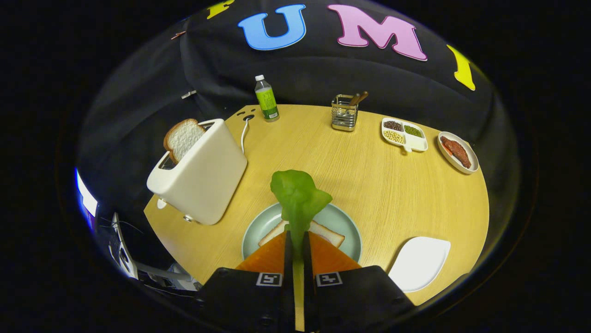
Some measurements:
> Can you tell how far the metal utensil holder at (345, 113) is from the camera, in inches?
16.1
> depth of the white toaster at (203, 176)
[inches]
9.3
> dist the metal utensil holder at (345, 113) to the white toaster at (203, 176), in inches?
16.3
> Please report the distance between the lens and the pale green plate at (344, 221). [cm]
24.6
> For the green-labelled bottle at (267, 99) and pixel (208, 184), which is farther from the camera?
green-labelled bottle at (267, 99)
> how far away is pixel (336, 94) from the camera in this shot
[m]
0.557
